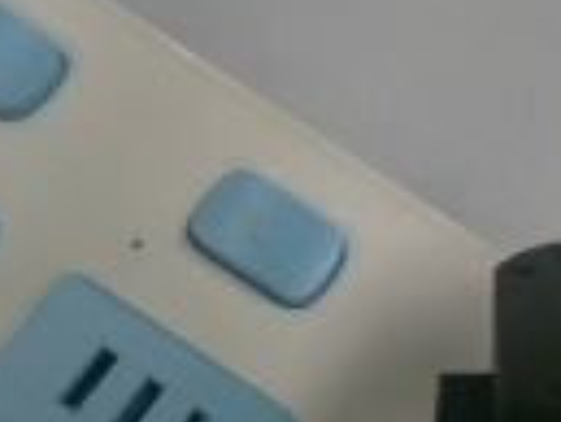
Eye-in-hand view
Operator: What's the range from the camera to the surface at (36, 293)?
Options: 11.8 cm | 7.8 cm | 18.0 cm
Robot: 11.8 cm
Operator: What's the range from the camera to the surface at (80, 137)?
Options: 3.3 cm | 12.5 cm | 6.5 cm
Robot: 12.5 cm
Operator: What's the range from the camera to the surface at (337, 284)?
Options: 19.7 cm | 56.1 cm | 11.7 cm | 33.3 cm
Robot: 11.7 cm
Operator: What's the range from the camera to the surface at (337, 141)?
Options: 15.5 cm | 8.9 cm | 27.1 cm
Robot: 15.5 cm
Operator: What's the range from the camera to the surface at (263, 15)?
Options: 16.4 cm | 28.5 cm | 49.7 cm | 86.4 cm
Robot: 16.4 cm
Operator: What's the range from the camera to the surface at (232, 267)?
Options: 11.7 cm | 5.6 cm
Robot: 11.7 cm
